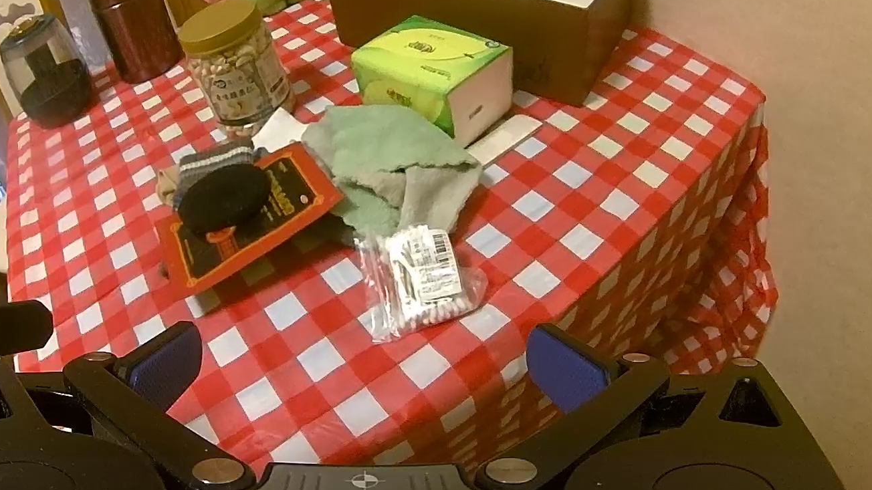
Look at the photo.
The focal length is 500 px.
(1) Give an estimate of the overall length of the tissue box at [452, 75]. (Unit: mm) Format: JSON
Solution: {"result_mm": 157}
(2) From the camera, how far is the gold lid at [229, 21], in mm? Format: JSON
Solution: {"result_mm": 480}
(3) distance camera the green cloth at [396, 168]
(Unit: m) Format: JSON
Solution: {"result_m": 0.414}
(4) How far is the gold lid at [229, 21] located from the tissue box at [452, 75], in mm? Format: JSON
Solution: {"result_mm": 237}
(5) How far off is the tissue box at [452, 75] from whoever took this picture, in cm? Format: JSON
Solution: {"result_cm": 42.2}
